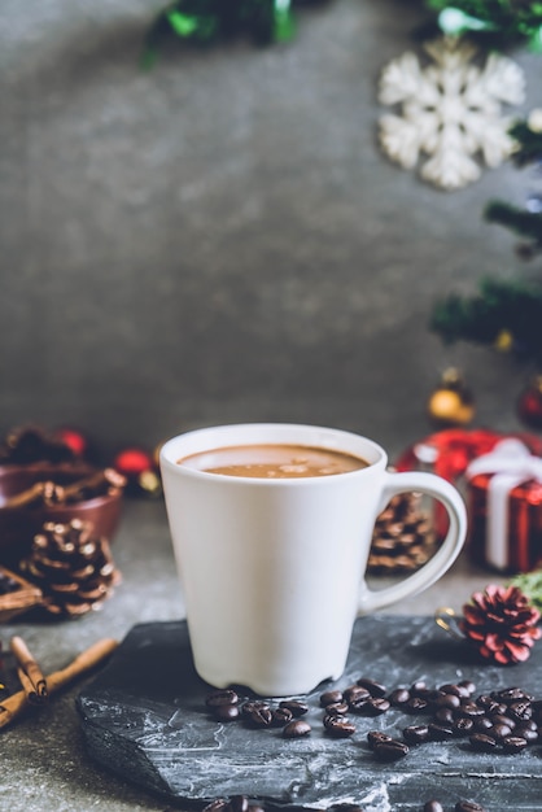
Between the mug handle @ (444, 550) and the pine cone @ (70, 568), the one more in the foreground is the mug handle.
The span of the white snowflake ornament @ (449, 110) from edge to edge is 94 millimetres.
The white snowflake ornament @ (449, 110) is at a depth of 890 millimetres.
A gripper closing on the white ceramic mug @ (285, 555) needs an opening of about 100 millimetres.
